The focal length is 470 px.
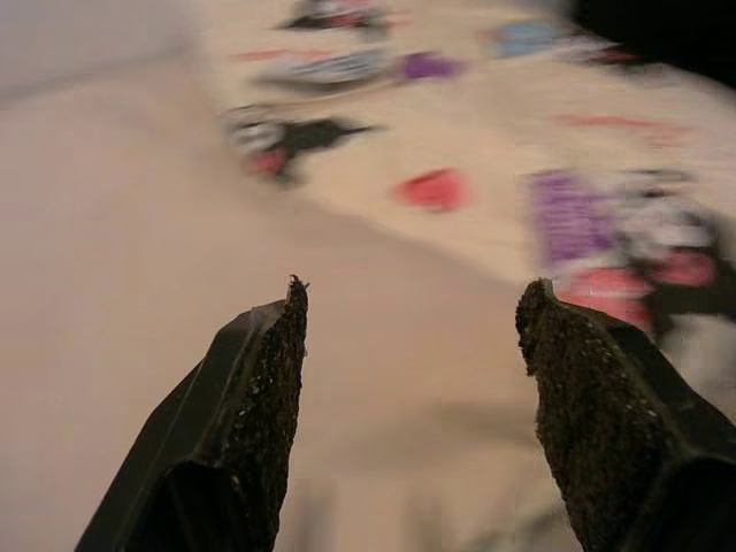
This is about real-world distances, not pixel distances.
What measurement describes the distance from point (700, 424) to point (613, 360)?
0.014m

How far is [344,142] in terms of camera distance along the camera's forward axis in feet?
1.871

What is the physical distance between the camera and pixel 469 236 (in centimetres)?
45.0

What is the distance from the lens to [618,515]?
68mm

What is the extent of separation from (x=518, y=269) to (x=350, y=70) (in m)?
0.453

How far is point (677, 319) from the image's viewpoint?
1.334ft

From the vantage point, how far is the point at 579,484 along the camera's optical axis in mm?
78

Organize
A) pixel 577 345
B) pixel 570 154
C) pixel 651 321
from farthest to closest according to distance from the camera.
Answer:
1. pixel 570 154
2. pixel 651 321
3. pixel 577 345

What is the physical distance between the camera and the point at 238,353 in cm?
7.5

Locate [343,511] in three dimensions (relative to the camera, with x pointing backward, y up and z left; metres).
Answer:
(-0.233, -0.118, 0.011)

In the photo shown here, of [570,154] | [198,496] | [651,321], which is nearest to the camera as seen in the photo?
[198,496]

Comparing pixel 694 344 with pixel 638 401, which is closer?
pixel 638 401

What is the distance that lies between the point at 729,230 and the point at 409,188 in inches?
12.50

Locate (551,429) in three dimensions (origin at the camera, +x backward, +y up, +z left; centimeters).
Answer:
(-9.0, -3.0, -3.6)

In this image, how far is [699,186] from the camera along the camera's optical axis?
0.497 m

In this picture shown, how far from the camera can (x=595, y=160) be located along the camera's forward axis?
527mm

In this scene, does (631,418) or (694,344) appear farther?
(694,344)

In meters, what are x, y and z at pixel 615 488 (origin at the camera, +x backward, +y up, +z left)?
(-0.068, -0.031, -0.037)

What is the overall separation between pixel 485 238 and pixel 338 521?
0.970 ft

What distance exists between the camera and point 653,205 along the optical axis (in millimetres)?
470

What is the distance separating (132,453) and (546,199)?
0.478 metres

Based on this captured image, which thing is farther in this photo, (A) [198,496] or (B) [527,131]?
(B) [527,131]

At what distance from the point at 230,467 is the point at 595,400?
5.6 cm
